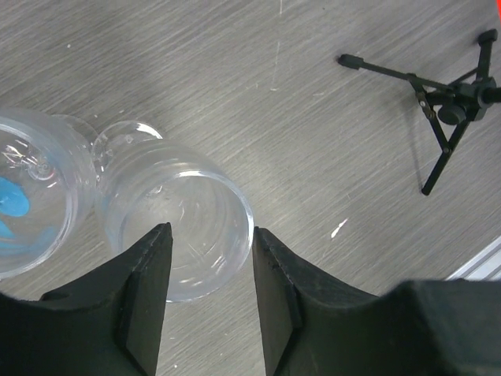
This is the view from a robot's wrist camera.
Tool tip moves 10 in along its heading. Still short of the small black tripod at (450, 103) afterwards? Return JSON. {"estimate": false}
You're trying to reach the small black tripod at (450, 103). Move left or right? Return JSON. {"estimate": "right"}
